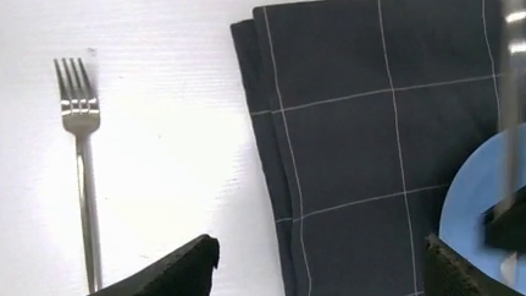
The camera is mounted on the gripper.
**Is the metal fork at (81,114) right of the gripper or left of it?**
left

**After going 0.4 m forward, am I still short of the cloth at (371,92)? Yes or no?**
no

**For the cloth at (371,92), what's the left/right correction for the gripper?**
right by 3.5 cm

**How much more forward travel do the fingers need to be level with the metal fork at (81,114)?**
19.7 cm

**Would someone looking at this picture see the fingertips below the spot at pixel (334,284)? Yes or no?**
no

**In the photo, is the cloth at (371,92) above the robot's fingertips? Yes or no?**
yes

